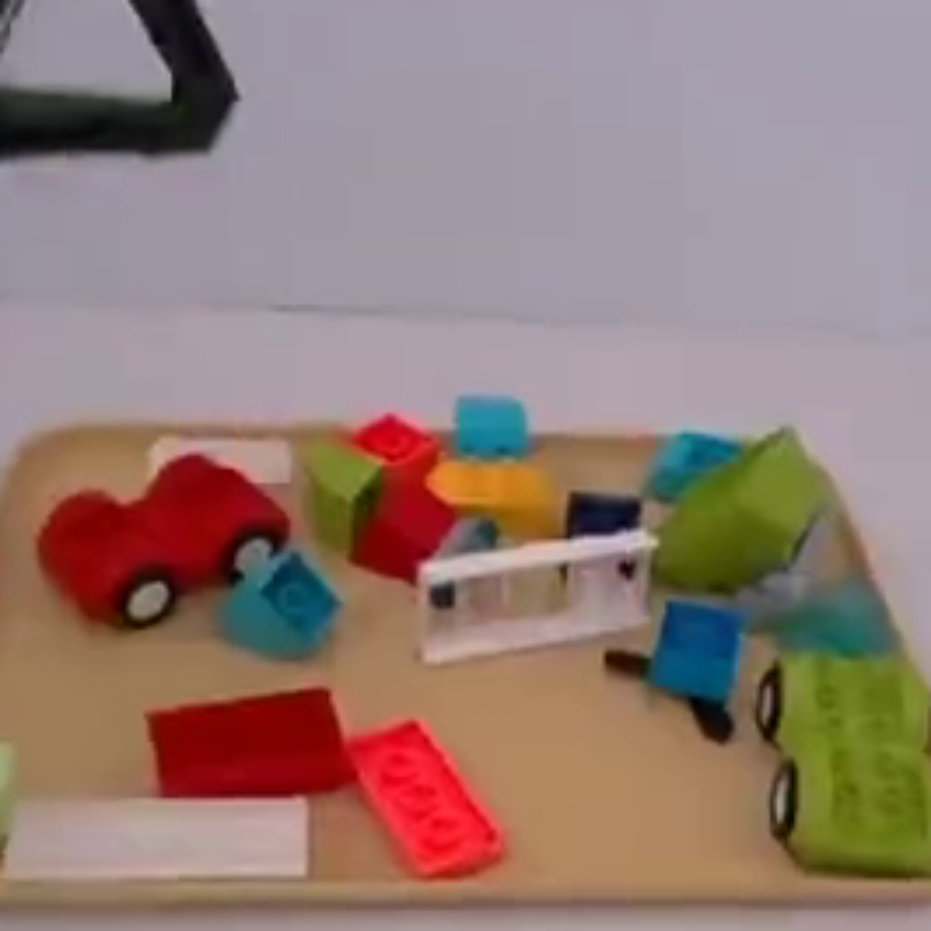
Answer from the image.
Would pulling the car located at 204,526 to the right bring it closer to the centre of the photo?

Yes

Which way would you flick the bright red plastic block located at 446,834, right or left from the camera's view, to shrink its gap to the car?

Left

